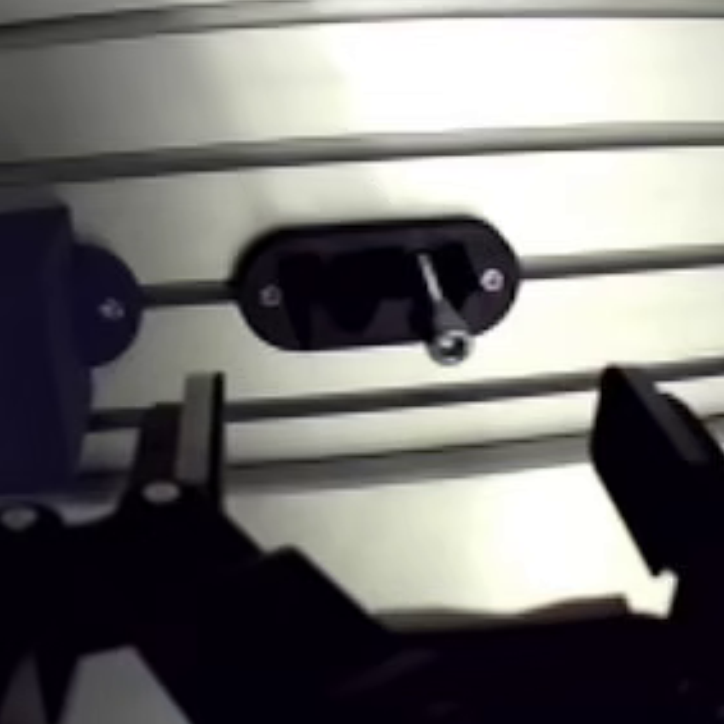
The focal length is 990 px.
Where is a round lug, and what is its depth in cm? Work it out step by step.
Pixel: (103, 298)
Edge pixels: (107, 249), (107, 364)
Size in pixels = 364 - 249 = 115 px
Real size ≈ 4.2 cm
Depth = focal length · real size / size in pixels = 990 · 4.2 / 115 = 36.2 cm
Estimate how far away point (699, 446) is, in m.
0.140
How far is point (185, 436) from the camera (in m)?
0.151
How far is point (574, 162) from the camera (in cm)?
34.8
